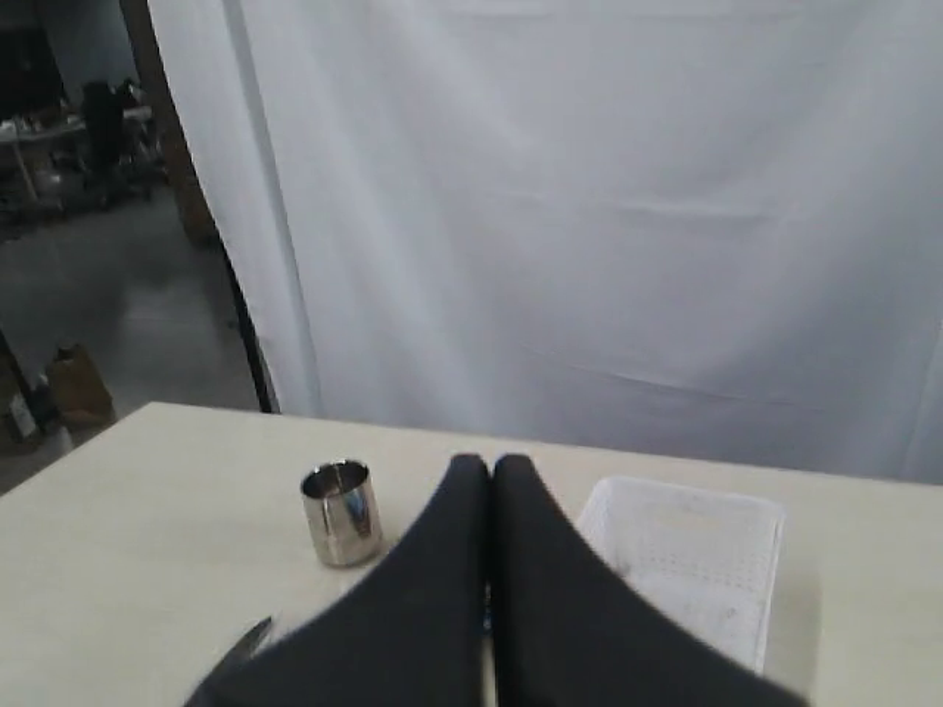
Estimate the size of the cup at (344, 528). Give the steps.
Actual span ≈ 9.8 cm
Edge pixels: (330, 462), (353, 564)
Apparent span = √((353 − 330)² + (564 − 462)²) = 105 px
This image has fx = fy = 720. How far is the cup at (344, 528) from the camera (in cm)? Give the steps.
Depth = focal length × actual span / apparent span = 720 × 9.8 / 105 = 67.2 cm
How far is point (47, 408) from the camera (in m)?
2.580
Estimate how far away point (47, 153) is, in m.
4.944
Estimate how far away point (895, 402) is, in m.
1.040
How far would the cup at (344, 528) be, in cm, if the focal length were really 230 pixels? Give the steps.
Depth = focal length × actual span / apparent span = 230 × 9.8 / 105 = 21.5 cm
